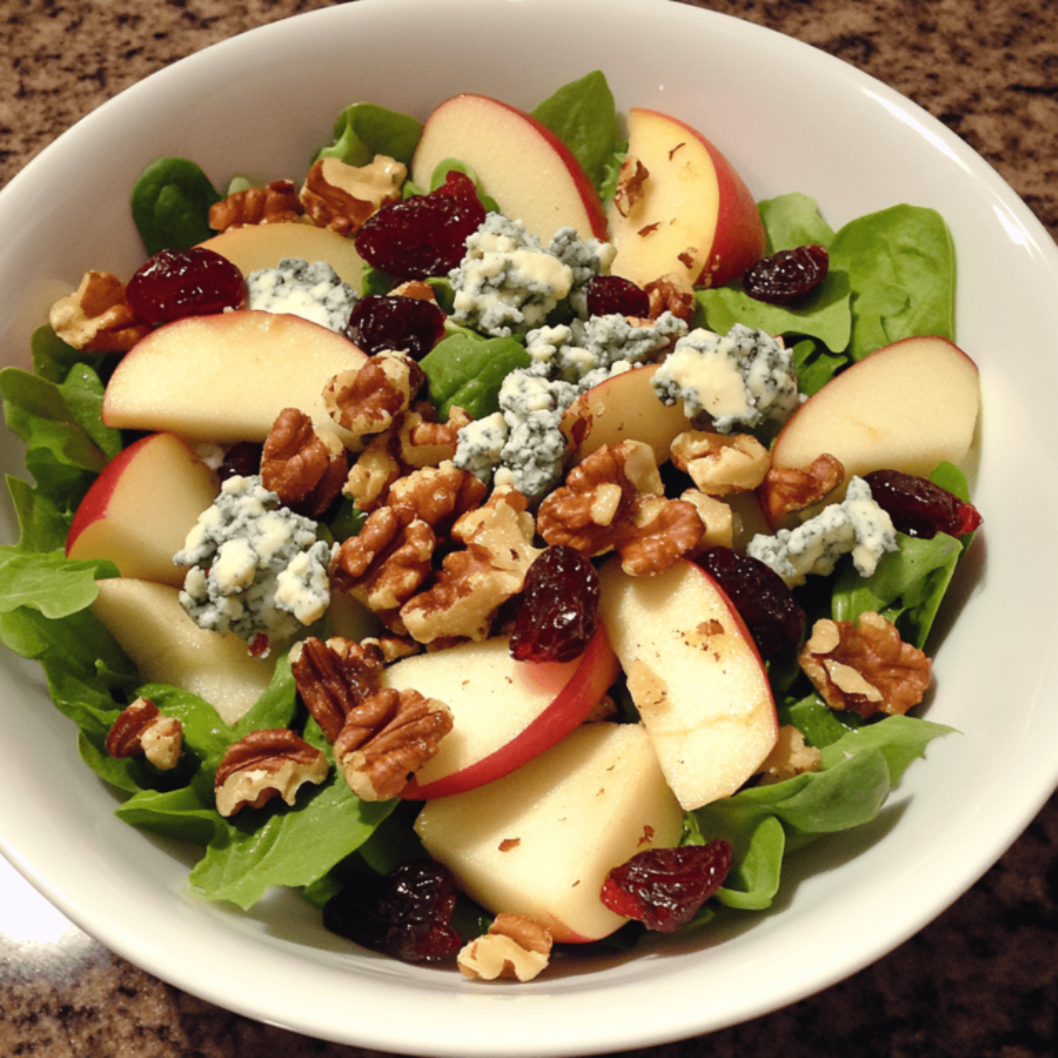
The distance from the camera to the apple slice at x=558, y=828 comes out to 26.7 centimetres.
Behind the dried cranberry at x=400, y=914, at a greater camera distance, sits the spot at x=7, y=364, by 4.2 centimetres.
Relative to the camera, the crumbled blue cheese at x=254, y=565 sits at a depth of 27.9 centimetres.
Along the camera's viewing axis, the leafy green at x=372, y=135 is 34.7 centimetres out.
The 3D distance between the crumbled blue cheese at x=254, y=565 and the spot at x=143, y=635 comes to 3.2 centimetres.
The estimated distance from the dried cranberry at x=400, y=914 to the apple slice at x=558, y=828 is 3.3 centimetres.
